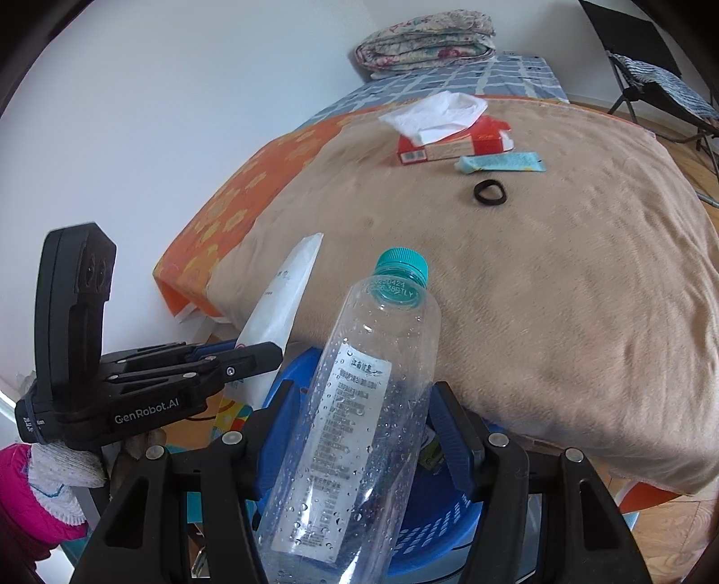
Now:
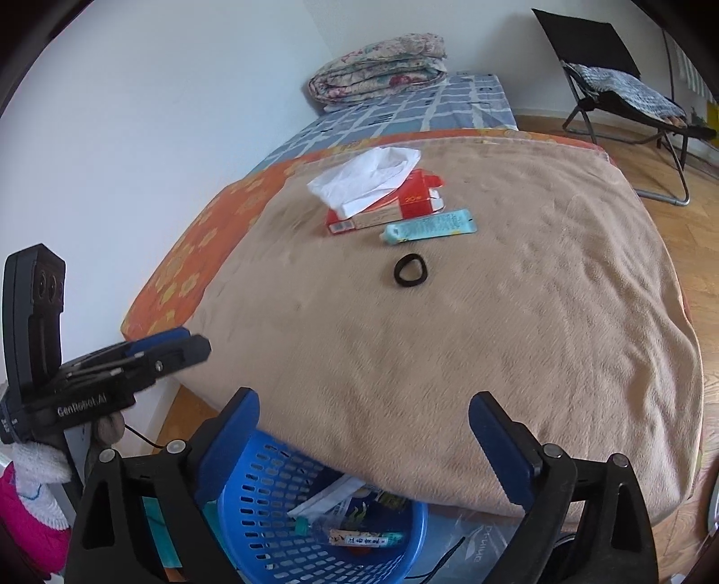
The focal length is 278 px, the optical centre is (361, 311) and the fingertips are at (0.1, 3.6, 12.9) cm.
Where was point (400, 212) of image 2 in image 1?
[472, 148]
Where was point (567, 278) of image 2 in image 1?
[631, 219]
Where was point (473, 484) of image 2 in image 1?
[570, 398]
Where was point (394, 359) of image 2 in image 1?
[482, 266]
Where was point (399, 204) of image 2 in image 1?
[472, 139]
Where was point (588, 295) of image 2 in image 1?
[651, 236]
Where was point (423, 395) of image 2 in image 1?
[514, 301]
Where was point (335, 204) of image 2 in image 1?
[410, 132]
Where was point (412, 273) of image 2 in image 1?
[491, 194]
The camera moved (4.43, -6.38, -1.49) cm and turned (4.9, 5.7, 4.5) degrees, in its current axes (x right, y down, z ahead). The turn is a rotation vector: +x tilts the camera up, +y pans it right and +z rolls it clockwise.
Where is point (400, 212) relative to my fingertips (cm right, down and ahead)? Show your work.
Match in image 1: (472, 148)
Lens distortion: too large to triangulate
Depth by eye: about 31.8 cm
Right of the camera: about 4.7 cm
Down from the camera: about -12.0 cm
From the fingertips = (right, down, depth) - fingertips = (4.7, -12.0, 31.8) - (0.1, 3.6, 12.9) = (4.6, -15.6, 18.9) cm
Between the fingers? no
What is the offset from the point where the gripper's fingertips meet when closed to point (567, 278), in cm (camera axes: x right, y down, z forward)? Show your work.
Match in image 1: (631, 219)
Lens distortion: too large to triangulate
Depth by eye: about 20.7 cm
Right of the camera: about 19.4 cm
Down from the camera: about -3.1 cm
From the fingertips = (right, down, depth) - fingertips = (19.4, -3.1, 20.7) - (0.1, 3.6, 12.9) = (19.3, -6.7, 7.8) cm
Between the fingers? no
